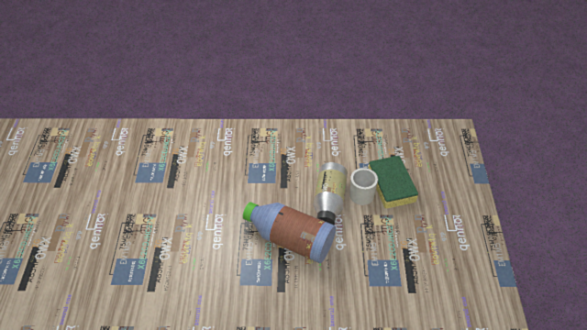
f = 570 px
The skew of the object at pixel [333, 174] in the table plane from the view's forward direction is 10°.
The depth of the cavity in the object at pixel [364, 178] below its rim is 1.6 inches.
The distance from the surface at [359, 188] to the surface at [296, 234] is 5.4 inches.
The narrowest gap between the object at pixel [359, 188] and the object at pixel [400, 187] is 0.2 inches.
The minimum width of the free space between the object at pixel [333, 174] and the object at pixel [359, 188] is 0.3 inches.
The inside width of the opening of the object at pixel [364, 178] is 1.4 inches.
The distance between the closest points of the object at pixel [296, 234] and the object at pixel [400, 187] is 4.1 inches.
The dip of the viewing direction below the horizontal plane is 50°.
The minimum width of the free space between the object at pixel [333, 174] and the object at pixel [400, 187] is 1.7 inches.
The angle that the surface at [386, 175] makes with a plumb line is 90°.
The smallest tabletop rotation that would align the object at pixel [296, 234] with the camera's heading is 62°.
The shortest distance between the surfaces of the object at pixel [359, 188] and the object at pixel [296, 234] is 3.1 inches.
